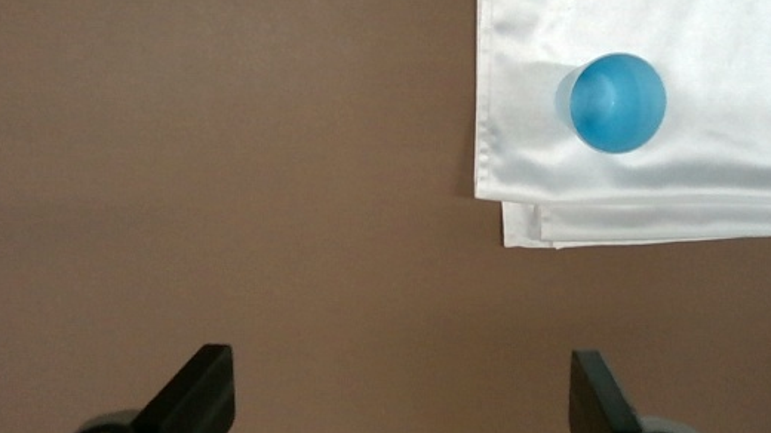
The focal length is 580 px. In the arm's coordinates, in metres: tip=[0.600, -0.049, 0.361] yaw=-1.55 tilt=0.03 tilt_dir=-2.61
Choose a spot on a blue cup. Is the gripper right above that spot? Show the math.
Blue cup: at (617, 97)
Where the gripper would land: (422, 182)
Error right in the picture ≈ 0.152 m
Error up in the picture ≈ 0.075 m
Picture right, in the arm's axes = (cos(yaw), sin(yaw)) = (cos(-1.55), sin(-1.55)) = (0.021, -1.000)
Picture up, in the arm's axes = (-sin(yaw), cos(yaw)) = (1.000, 0.021)
Move = error right × picture right + error up × picture up = 0.152 × (0.021, -1.000) + 0.075 × (1.000, 0.021) = (0.078, -0.150) m
Goal = tip + move = (0.600, -0.049) + (0.078, -0.150) = (0.678, -0.199) m
Distance to move = √(0.078² + (-0.150)²) = 0.169 m
Lined up (within 0.02 m)? 0.169 ≥ 0.02, so no
